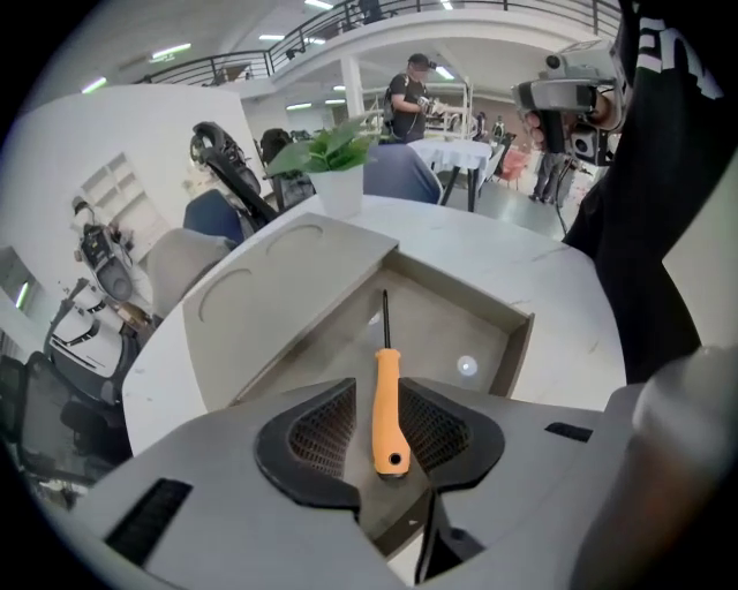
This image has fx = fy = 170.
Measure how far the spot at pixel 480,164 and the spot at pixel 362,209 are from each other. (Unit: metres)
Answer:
1.12 m
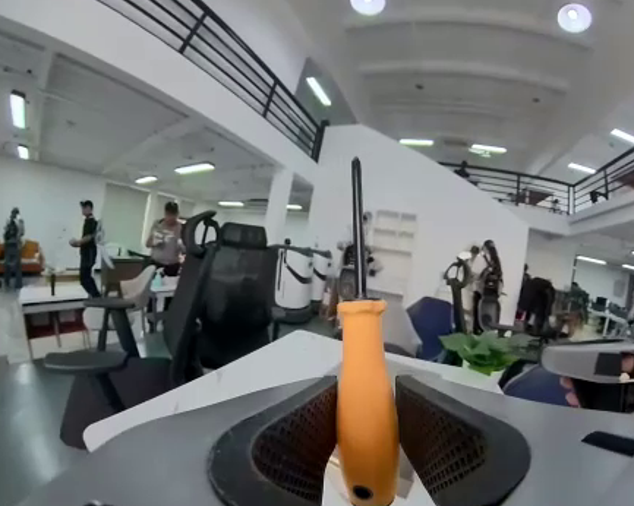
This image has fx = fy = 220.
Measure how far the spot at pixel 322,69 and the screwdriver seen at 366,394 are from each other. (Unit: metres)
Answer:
5.59 m
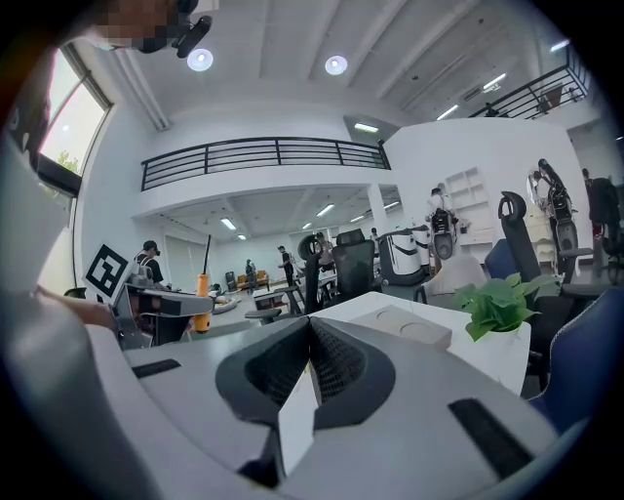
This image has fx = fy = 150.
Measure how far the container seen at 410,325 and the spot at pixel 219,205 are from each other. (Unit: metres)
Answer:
4.05 m
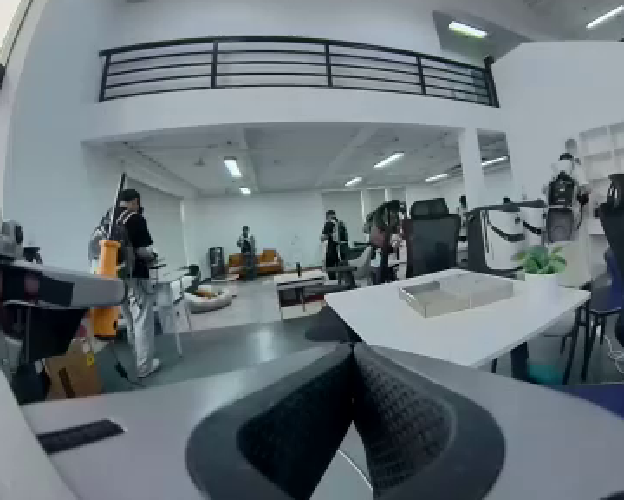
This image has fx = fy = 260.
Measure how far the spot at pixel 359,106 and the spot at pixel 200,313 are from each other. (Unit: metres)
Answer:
4.33 m
